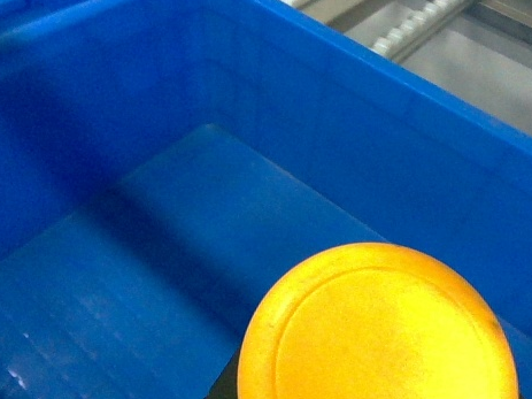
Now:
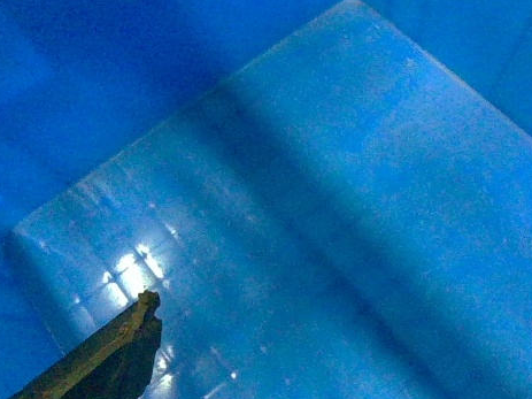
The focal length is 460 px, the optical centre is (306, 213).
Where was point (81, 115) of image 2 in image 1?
[1, 210]
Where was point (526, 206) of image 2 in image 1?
hidden
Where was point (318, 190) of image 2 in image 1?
[192, 254]
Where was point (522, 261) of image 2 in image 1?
hidden
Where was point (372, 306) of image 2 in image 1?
[238, 331]
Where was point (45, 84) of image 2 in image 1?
out of view
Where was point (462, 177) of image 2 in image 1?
[294, 235]
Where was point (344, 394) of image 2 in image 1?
hidden
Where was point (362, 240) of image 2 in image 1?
[227, 286]
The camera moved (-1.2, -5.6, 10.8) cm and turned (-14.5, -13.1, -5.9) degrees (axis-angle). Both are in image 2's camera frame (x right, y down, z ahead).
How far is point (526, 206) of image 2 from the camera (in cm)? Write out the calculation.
Match in image 1: hidden, so can't triangulate
Depth by eye ≈ 27.4 cm
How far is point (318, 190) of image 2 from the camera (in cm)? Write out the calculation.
Match in image 1: (192, 254)
Lens distortion: small
Without the rotation = (192, 254) rotated by (14.5, 13.1, 5.9) degrees = (302, 131)
Parallax in y = 131 - 190 = -59 px
Pixels from centre = 131 - 213 = -82 px
Depth = (focal length · move down - pixels from centre · move ahead) / parallax = (460 · (-5.6) - (-82) · 10.8) / (-59) = (-2576 - (-885.6)) / (-59) = -1690.4 / (-59) = 28.7 cm
